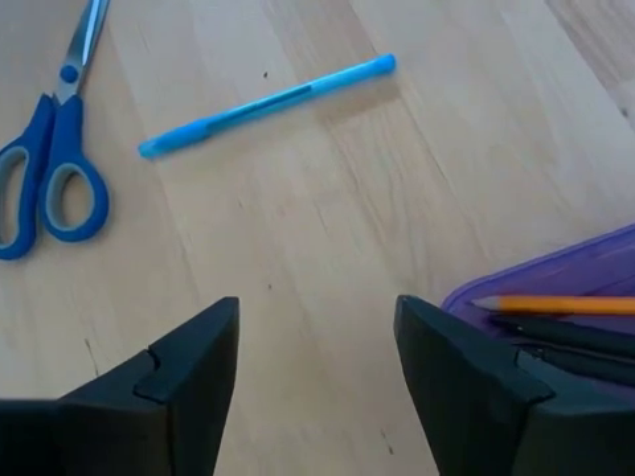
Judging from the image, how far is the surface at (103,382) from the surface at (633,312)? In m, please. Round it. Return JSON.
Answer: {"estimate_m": 0.22}
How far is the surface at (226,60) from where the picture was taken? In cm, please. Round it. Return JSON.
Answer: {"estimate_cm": 25}
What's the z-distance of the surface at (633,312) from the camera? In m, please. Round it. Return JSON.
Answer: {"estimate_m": 0.20}
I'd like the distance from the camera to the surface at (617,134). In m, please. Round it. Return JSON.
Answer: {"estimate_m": 0.23}
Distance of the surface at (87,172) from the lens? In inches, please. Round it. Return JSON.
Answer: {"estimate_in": 9}
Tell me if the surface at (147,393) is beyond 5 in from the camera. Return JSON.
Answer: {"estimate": false}
